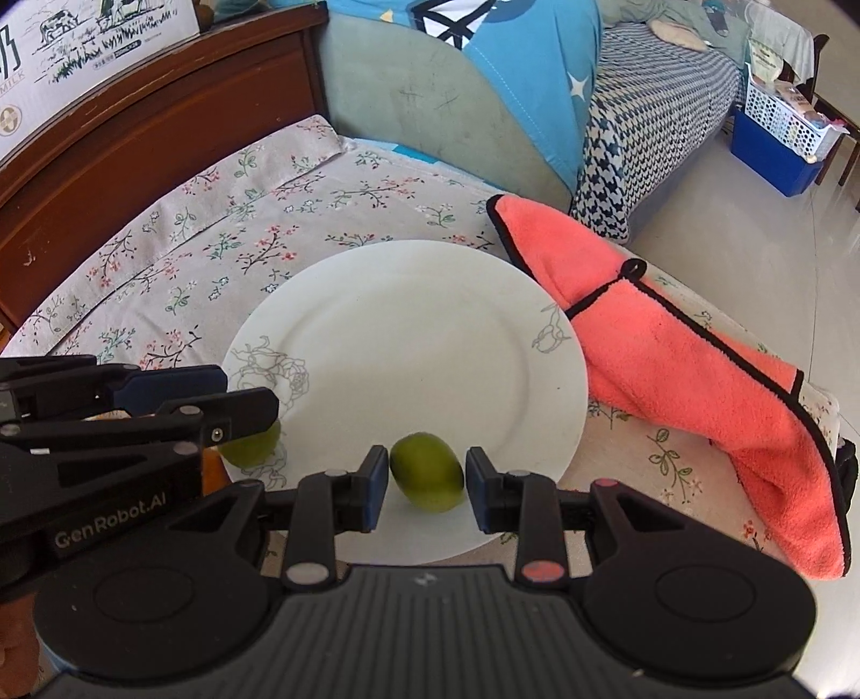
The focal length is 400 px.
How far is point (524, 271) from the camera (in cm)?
25.2
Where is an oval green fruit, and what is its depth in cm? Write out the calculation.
Location: (428, 479)
Edges: (399, 488), (456, 457)
Size in pixels = √((456 − 399)² + (488 − 457)²) = 65 px
True size ≈ 2.3 cm
Distance from the camera = focal length × true size / size in pixels = 400 × 2.3 / 65 = 14.2 cm
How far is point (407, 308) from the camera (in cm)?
25.0
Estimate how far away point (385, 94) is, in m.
0.359
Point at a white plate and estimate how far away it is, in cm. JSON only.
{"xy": [409, 323], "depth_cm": 24.3}
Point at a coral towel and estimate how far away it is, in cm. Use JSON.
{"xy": [672, 366], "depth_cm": 18.8}
